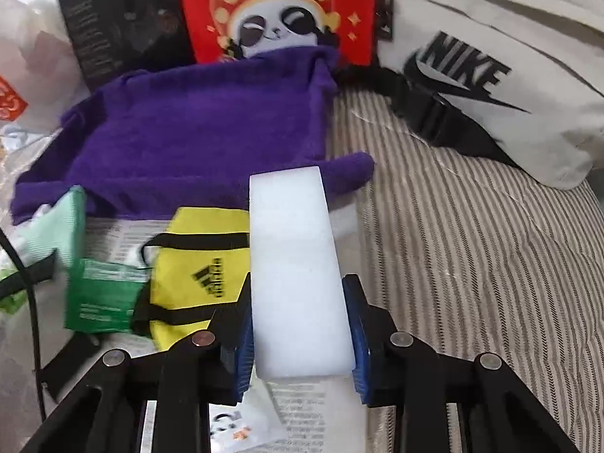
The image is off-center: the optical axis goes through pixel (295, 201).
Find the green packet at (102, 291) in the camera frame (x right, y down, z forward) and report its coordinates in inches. (-5.5, 2.3, 6.6)
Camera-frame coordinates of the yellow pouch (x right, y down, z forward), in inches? (-2.3, 1.3, 6.7)
